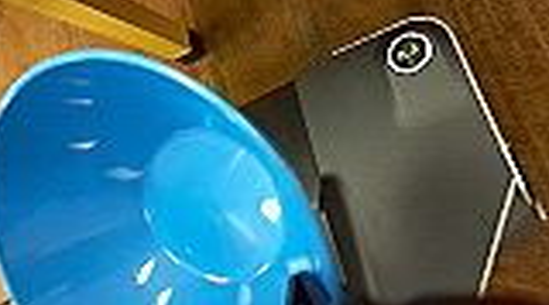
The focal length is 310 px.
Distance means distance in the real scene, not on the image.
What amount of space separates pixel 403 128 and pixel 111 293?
38.0 centimetres

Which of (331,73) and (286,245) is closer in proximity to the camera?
(286,245)

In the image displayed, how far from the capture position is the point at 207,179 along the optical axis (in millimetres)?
178

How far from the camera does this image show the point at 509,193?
0.352 meters

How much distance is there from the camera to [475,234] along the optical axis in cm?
36.5

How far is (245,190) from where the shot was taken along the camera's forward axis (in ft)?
0.568

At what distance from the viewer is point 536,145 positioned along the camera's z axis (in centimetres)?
57.2

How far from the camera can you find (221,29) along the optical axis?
3.054 ft

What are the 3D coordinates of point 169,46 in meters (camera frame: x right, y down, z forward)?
(-0.290, -0.296, 0.853)

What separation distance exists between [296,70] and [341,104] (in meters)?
0.377

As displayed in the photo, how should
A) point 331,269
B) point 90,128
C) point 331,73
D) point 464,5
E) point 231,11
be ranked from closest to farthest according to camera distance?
point 331,269 < point 90,128 < point 331,73 < point 464,5 < point 231,11

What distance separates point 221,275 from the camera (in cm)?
18.5

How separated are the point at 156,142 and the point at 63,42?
151.5cm

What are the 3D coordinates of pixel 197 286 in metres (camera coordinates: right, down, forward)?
(-0.046, 0.081, 0.186)

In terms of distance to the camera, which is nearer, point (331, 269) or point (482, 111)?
point (331, 269)

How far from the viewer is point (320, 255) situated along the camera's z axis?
0.391 ft

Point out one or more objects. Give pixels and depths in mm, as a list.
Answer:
- blue bowl (152, 197): 189 mm

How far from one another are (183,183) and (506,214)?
35.7 centimetres
